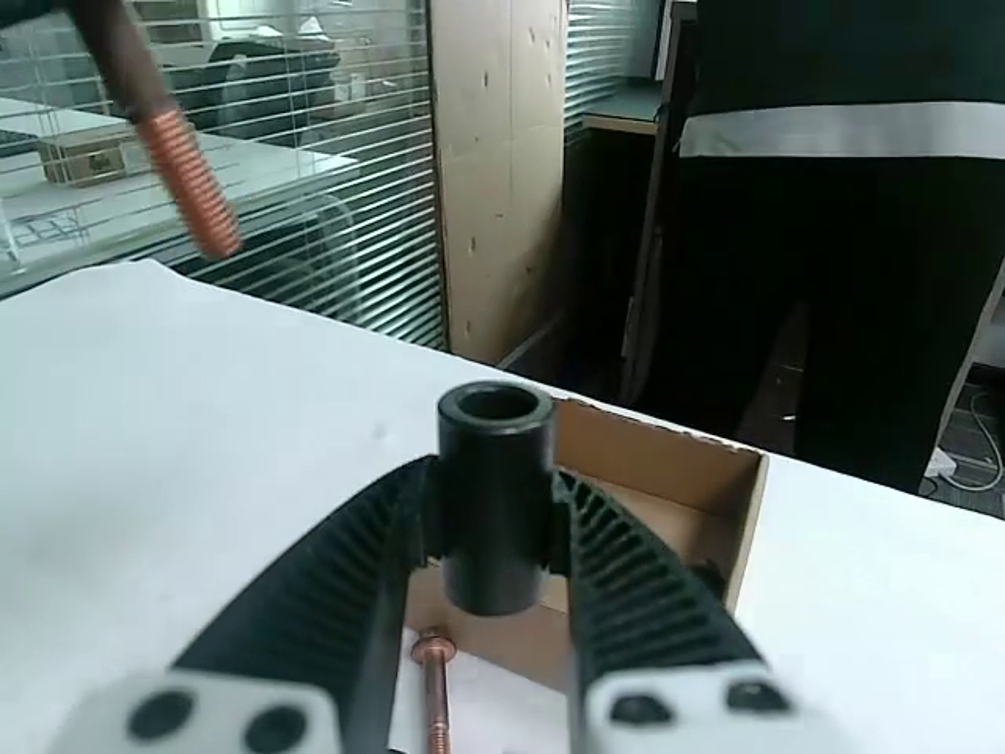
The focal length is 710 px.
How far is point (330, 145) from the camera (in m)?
1.048
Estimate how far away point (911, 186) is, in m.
0.784
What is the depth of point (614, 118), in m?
1.620
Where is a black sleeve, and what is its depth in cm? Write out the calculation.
Pixel: (495, 552)
Edge pixels: (489, 380), (507, 615)
Span in pixels = √((507 − 489)² + (615 − 380)²) = 236 px
Real span ≈ 4.6 cm
Depth = focal length × real span ÷ span in pixels = 710 × 4.6 ÷ 236 = 13.8 cm
